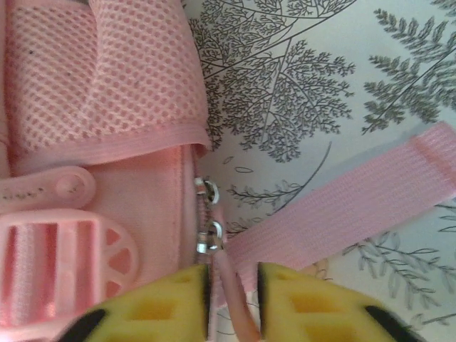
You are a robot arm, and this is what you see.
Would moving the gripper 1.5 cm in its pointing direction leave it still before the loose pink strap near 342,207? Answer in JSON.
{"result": true}

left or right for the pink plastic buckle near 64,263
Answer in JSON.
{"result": "left"}

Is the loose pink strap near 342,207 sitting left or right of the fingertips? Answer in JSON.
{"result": "right"}

